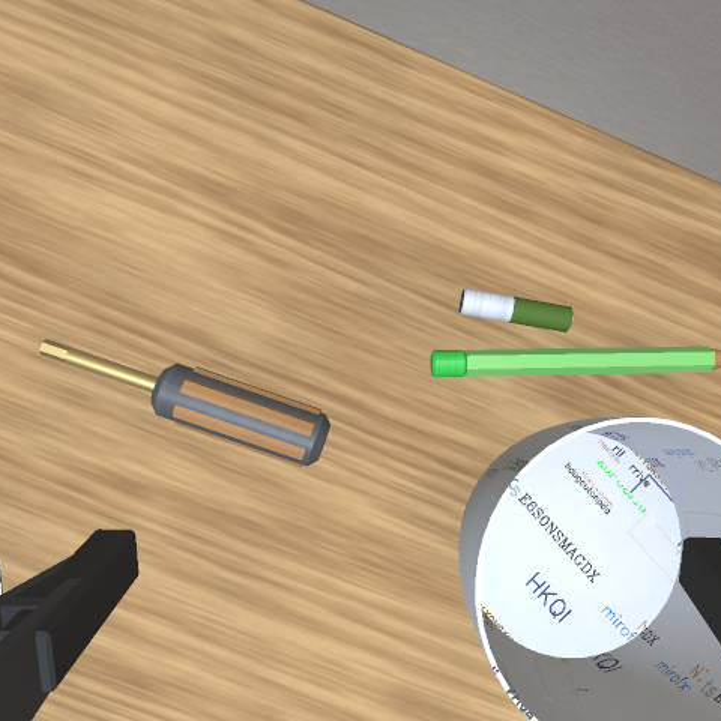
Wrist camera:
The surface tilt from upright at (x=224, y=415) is 83°.
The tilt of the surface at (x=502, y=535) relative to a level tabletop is 0°.
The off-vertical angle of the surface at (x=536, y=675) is 6°.
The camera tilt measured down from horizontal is 86°.
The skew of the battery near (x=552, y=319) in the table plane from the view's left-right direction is 10°.
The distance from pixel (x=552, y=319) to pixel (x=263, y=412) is 11.6 centimetres.
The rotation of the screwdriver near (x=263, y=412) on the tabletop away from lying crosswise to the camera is 20°.
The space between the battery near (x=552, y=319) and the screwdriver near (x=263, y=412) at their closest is 6.6 centimetres.
